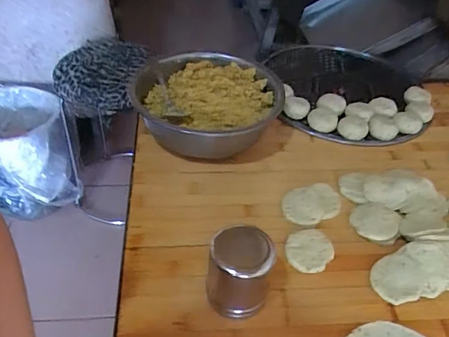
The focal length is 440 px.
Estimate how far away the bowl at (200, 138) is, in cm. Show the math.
Opposite edges: (130, 99), (285, 99)
Actual span ~ 23.8 cm
Apparent span = 285 - 130 = 155 px
Depth = focal length * actual span / apparent span = 440 * 23.8 / 155 = 67.6 cm
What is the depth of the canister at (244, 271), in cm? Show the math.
Opposite edges: (240, 224), (240, 318)
Actual span ~ 9.8 cm
Apparent span = 318 - 224 = 94 px
Depth = focal length * actual span / apparent span = 440 * 9.8 / 94 = 45.9 cm
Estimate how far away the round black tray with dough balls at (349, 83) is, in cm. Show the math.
Opposite edges: (264, 65), (419, 83)
Actual span ~ 29.3 cm
Apparent span = sqrt((419 - 264)**2 + (83 - 65)**2) = 156 px
Depth = focal length * actual span / apparent span = 440 * 29.3 / 156 = 82.6 cm
